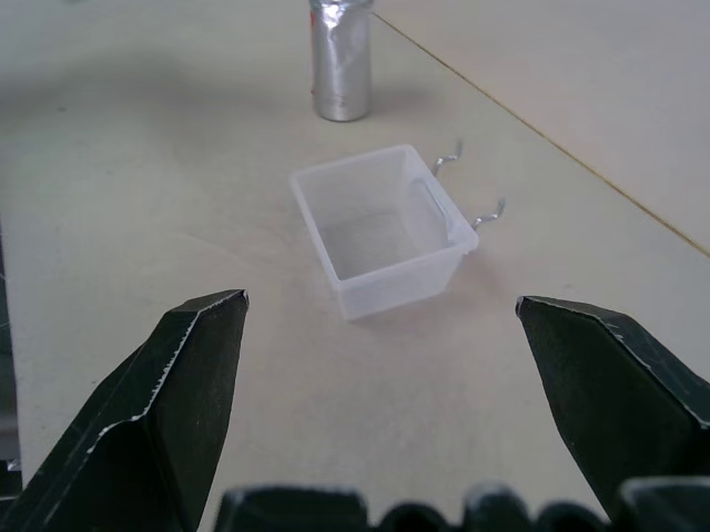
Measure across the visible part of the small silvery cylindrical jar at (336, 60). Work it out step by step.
Physical span ~ 4.3 cm
Opposite edges: (313, 60), (369, 60)
Span in the image = 369 - 313 = 56 px
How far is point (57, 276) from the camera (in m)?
0.253
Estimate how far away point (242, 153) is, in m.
0.320
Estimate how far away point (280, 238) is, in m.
0.267
